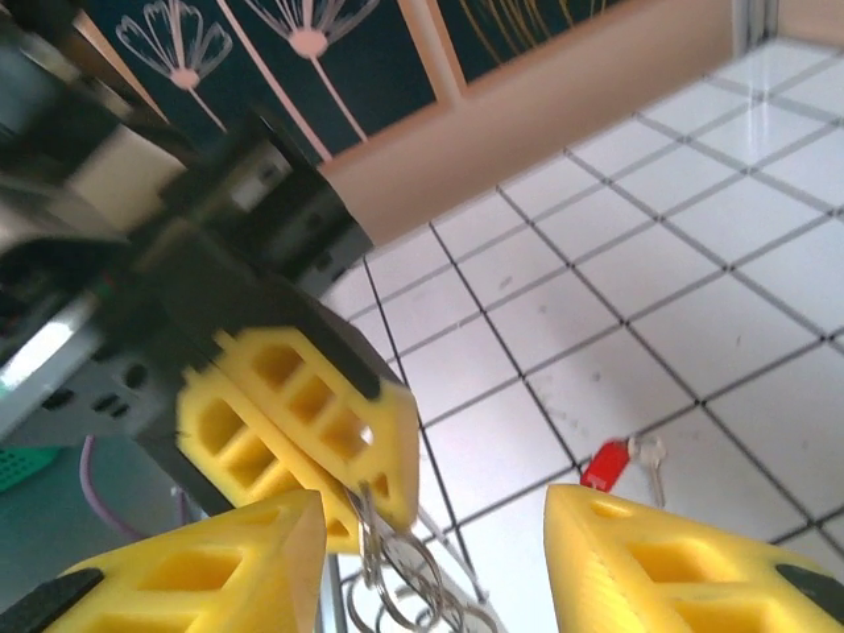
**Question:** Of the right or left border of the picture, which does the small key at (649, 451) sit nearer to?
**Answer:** right

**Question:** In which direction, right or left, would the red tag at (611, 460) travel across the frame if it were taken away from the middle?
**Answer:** right

